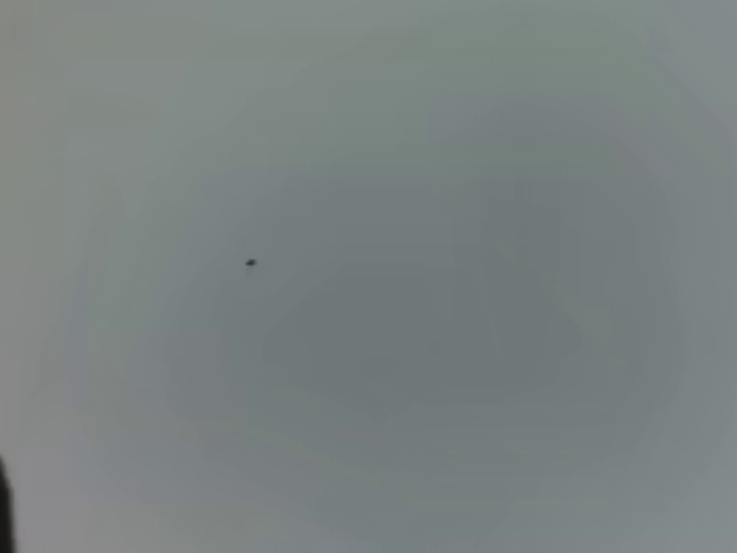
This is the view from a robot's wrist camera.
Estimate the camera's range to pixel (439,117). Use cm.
Estimated at 48.3 cm.
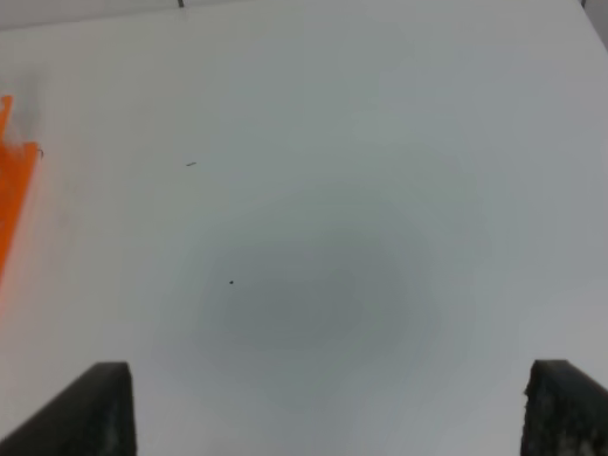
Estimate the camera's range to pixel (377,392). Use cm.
Estimated at 39.6 cm.
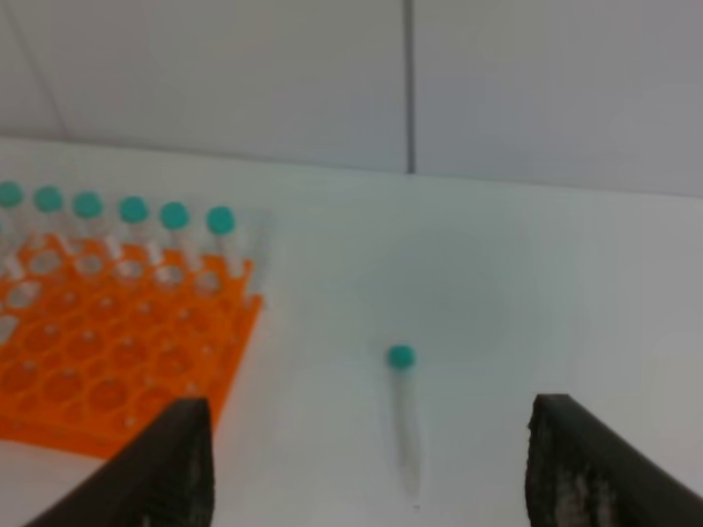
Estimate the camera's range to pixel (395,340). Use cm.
Estimated at 57.2 cm.
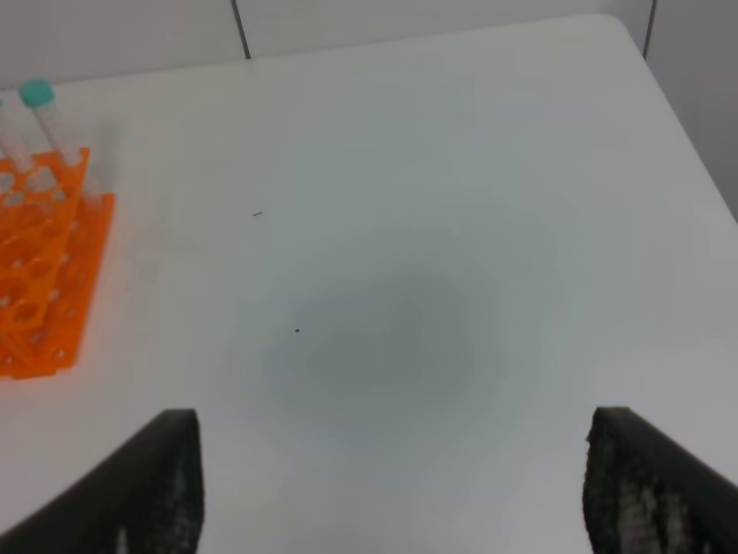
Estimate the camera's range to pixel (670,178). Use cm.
Estimated at 51.1 cm.
